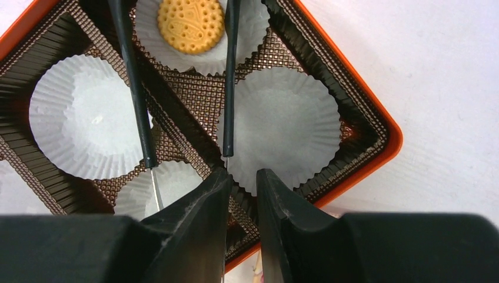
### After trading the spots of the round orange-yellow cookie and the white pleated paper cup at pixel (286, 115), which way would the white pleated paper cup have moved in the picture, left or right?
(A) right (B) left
(B) left

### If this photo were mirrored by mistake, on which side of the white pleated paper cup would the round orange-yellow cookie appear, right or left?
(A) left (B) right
(B) right

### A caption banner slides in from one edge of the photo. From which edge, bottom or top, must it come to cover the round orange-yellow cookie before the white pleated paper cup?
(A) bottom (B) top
(B) top

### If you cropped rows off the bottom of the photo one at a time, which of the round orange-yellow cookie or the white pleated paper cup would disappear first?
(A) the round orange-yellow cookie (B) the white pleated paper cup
(B) the white pleated paper cup

